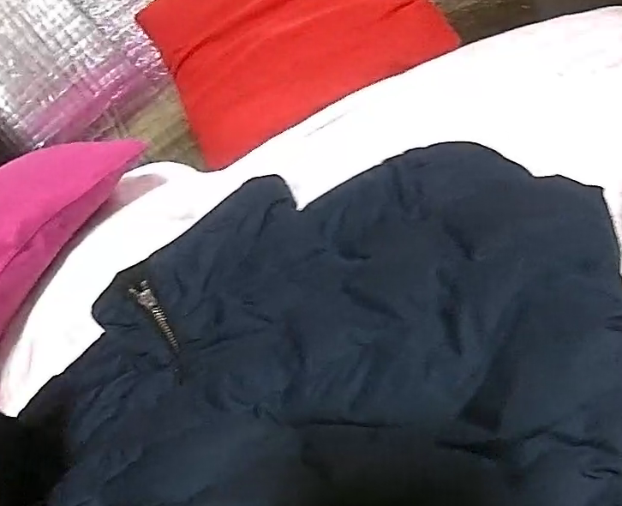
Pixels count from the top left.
closer one (the pink pillow at (4, 242), the navy quilted jacket at (391, 345))	navy quilted jacket
closer one (pixel (239, 243), pixel (451, 43))	pixel (239, 243)
closer one (pixel (414, 261), pixel (557, 334))	pixel (557, 334)
closer one (pixel (517, 320), pixel (563, 199))	pixel (517, 320)
estimated 3D distance, pixel (557, 334) to the navy quilted jacket at (391, 345) (millimeters)	79
